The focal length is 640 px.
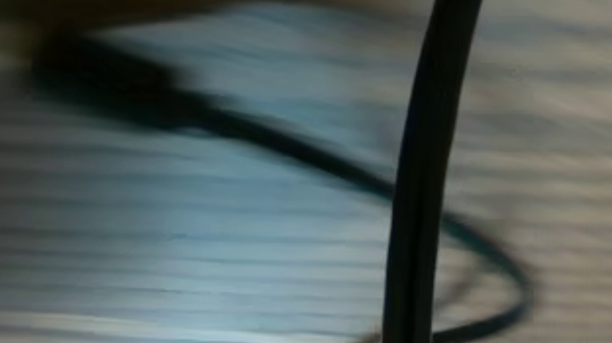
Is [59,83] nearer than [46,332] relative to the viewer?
Yes

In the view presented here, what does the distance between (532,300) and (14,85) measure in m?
0.12

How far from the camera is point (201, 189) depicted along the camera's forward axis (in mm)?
125

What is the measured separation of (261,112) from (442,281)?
0.06 meters

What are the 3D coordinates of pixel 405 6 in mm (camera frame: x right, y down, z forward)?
(16, -27, 103)

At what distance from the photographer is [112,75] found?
4.31 inches

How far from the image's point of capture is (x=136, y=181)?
0.405 feet

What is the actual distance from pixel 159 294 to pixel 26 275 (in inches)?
1.01

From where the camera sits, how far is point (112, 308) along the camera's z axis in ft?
0.48

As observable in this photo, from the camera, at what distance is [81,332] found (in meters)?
0.15

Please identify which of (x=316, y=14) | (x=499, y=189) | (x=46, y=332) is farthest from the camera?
(x=46, y=332)

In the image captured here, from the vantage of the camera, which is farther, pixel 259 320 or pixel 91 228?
pixel 259 320

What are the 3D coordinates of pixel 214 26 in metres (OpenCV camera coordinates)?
(-0.014, -0.023, 0.105)

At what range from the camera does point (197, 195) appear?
0.13m

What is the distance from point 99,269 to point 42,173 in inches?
1.00

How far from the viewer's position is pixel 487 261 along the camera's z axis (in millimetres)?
142

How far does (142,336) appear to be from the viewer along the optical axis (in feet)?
0.50

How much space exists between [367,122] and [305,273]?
0.04m

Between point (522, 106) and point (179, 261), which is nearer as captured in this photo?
point (522, 106)

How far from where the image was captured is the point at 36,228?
5.09 inches

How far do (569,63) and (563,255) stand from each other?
0.172ft

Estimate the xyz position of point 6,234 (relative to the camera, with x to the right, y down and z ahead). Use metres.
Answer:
(-0.055, 0.012, 0.130)

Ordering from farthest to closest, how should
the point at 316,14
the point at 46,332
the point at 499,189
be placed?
the point at 46,332, the point at 499,189, the point at 316,14
